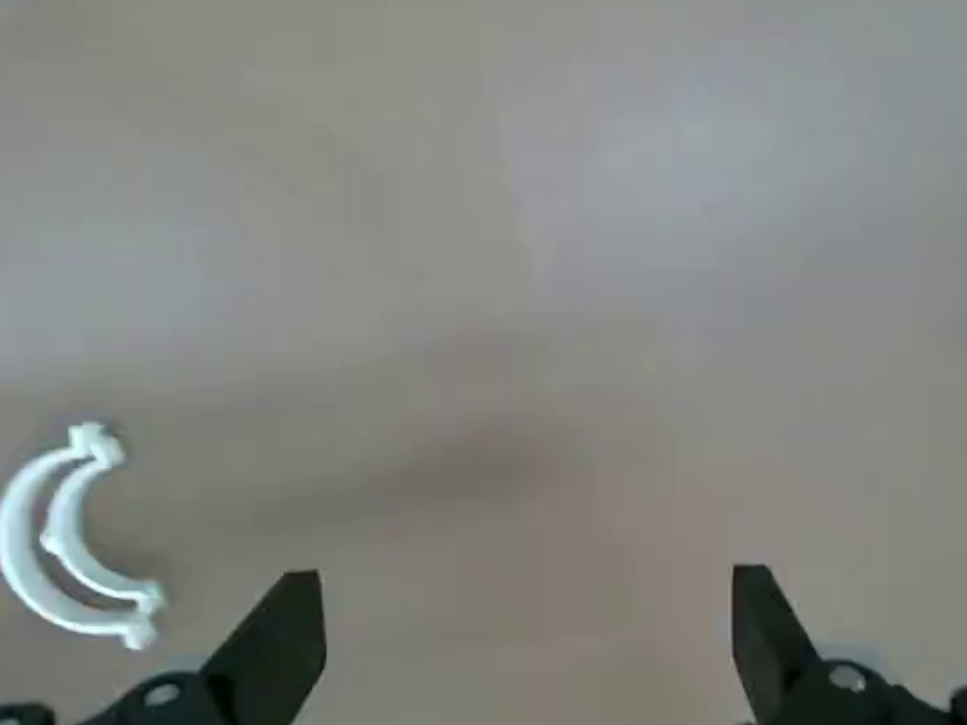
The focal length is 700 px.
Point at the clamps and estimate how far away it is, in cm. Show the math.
Location: (60, 542)
Edge pixels: (45, 453), (95, 635)
Span in the image = sqrt((95 - 45)^2 + (635 - 453)^2) = 189 px
Real span ≈ 16.3 cm
Distance = focal length * real span / span in the image = 700 * 16.3 / 189 = 60.4 cm
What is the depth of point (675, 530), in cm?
59.5
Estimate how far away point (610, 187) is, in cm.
56.7
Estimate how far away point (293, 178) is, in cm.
57.0
